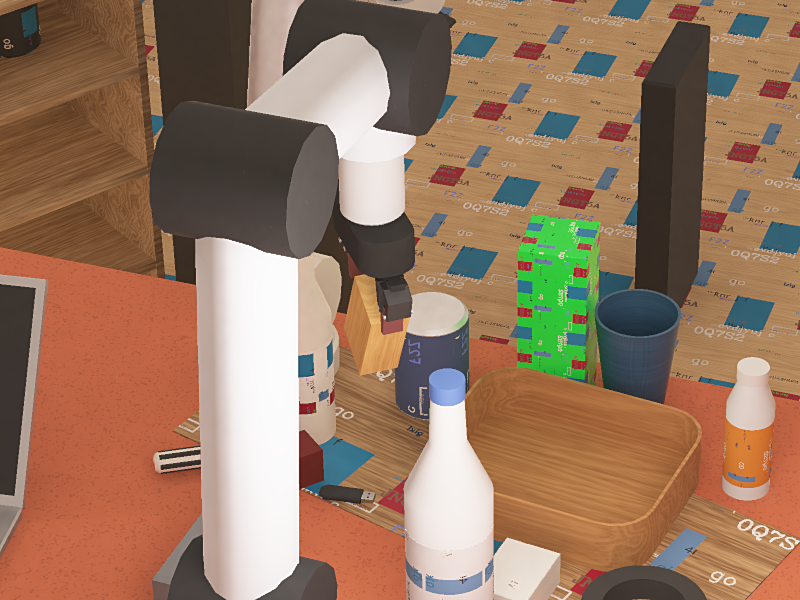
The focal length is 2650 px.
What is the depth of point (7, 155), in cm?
382.3
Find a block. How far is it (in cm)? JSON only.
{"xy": [368, 330], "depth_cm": 226.4}
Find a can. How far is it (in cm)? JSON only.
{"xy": [431, 349], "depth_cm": 256.7}
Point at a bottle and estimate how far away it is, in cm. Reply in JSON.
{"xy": [448, 506], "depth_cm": 220.3}
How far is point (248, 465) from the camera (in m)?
2.03
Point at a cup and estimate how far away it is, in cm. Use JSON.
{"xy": [637, 342], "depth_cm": 255.6}
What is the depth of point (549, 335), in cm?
257.2
